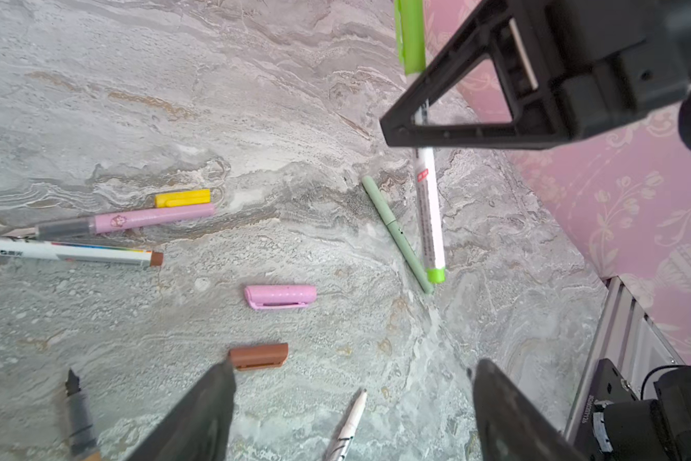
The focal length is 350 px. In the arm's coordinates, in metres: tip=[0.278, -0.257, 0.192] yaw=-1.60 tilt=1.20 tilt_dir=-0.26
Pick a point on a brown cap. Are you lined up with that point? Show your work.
Brown cap: pixel (256, 357)
Spot straight below the gripper: (201, 437)
Error right in the image ≈ 0.024 m
Error up in the image ≈ 0.044 m
Image right, in the arm's axes = (cos(yaw), sin(yaw)) = (cos(-1.60), sin(-1.60)) = (-0.029, -1.000)
Image up, in the arm's axes = (-sin(yaw), cos(yaw)) = (1.000, -0.029)
Move = error right × image right + error up × image up = 0.024 × (-0.029, -1.000) + 0.044 × (1.000, -0.029) = (0.043, -0.025) m
Target = tip + move = (0.278, -0.257) + (0.043, -0.025) = (0.321, -0.282) m
Distance to move = √(0.043² + (-0.025)²) = 0.050 m
Lined up (within 0.02 m)? 0.050 ≥ 0.02, so no
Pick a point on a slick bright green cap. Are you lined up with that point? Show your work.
Slick bright green cap: pixel (410, 37)
Spot straight below the gripper: (201, 437)
Error right in the image ≈ 0.022 m
Error up in the image ≈ 0.145 m
Image right, in the arm's axes = (cos(yaw), sin(yaw)) = (cos(-1.60), sin(-1.60)) = (-0.029, -1.000)
Image up, in the arm's axes = (-sin(yaw), cos(yaw)) = (1.000, -0.029)
Move = error right × image right + error up × image up = 0.022 × (-0.029, -1.000) + 0.145 × (1.000, -0.029) = (0.144, -0.026) m
Target = tip + move = (0.278, -0.257) + (0.144, -0.026) = (0.422, -0.283) m
Distance to move = √(0.144² + (-0.026)²) = 0.146 m
Lined up (within 0.02 m)? 0.146 ≥ 0.02, so no
